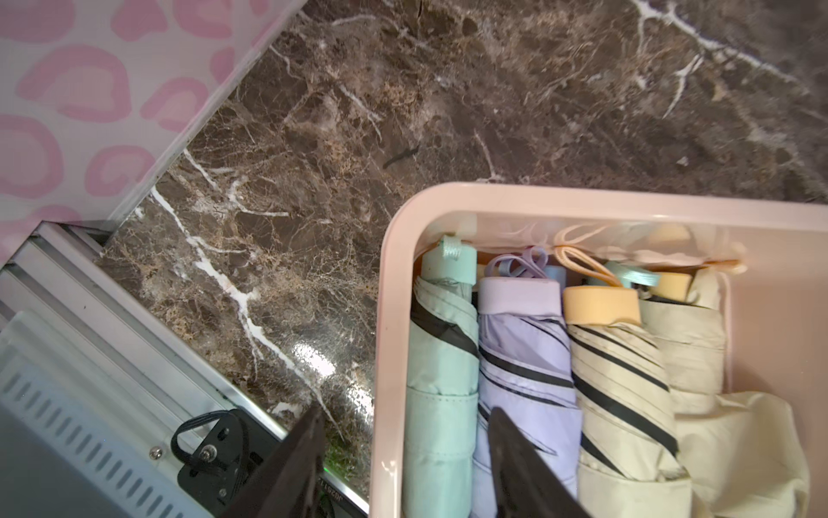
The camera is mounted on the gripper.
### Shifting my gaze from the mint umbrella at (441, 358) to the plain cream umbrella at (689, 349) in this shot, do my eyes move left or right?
right

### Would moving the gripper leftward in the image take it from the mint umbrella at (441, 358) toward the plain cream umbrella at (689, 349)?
no

